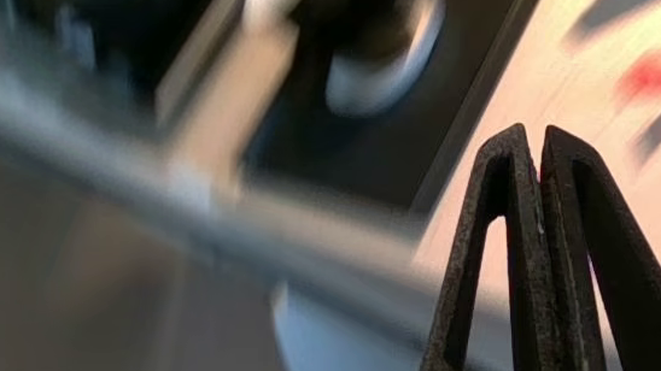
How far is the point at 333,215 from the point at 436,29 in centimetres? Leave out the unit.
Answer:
17.6
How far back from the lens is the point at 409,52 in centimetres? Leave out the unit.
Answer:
64.7
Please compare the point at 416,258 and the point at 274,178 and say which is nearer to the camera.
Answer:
point at 416,258
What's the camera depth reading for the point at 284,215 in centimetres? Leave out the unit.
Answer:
68.6
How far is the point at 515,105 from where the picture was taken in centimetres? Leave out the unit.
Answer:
52.4
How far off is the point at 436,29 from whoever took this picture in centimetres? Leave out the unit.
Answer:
64.6
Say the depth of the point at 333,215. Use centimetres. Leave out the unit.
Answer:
63.0
